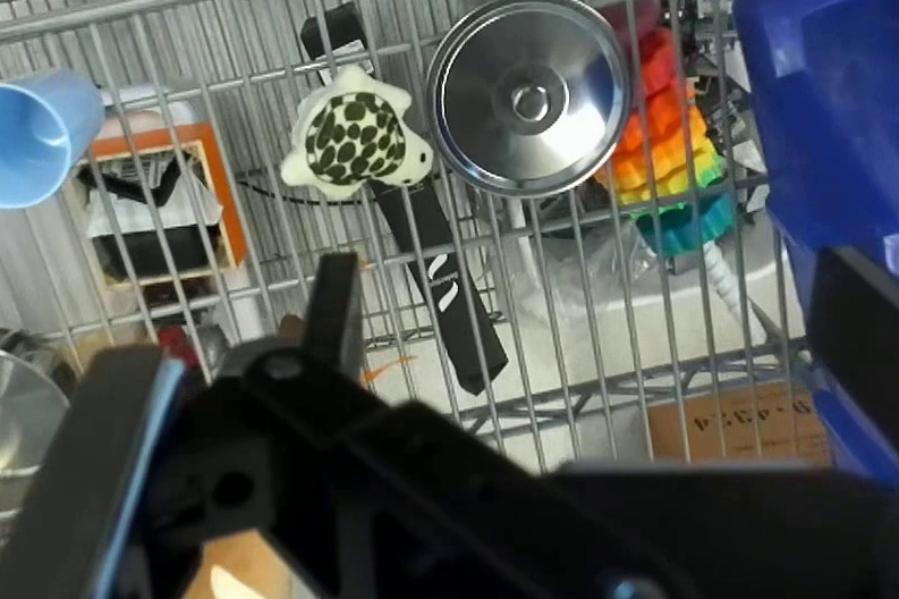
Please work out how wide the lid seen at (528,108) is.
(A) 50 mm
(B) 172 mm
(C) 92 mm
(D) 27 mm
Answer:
C
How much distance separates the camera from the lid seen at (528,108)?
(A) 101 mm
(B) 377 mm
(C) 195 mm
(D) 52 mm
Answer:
B
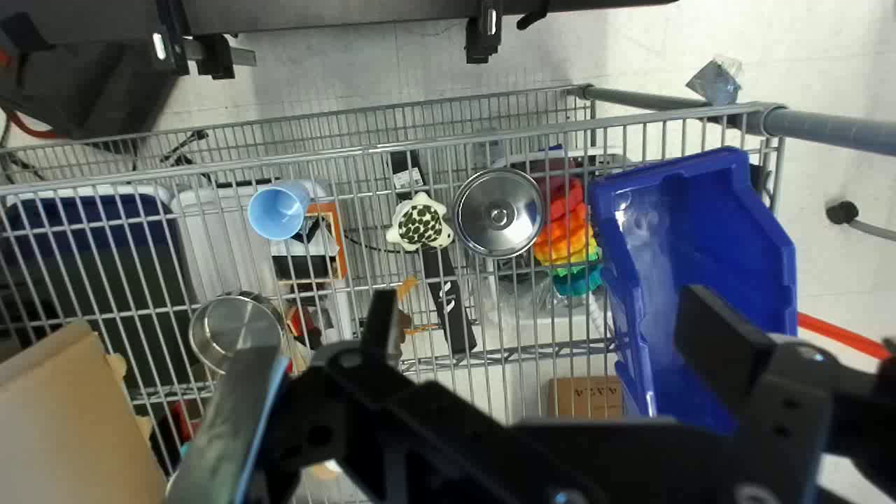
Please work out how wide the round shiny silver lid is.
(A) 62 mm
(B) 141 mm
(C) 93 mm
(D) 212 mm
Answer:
C
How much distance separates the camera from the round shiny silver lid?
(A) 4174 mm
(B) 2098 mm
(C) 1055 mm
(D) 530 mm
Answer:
D
